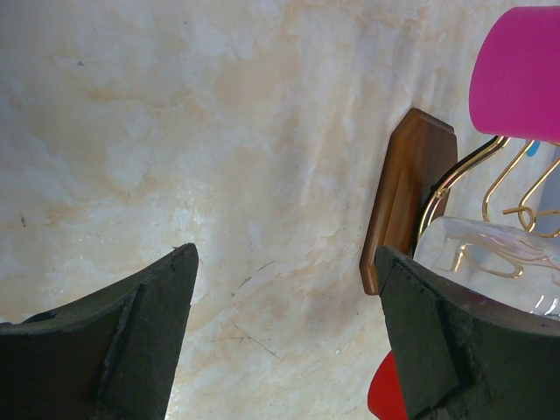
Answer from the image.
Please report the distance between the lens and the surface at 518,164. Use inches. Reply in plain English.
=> The distance from the camera to the surface at 518,164 is 23.8 in.
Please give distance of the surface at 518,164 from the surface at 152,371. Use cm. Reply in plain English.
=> Straight-line distance, the surface at 518,164 to the surface at 152,371: 69.3 cm.
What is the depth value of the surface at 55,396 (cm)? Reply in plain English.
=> Relative to the camera, the surface at 55,396 sits at a depth of 6.3 cm.
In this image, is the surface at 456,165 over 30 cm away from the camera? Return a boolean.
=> True
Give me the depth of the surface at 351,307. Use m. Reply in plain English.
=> The camera is separated from the surface at 351,307 by 0.392 m.
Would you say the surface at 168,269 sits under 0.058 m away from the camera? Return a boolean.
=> False
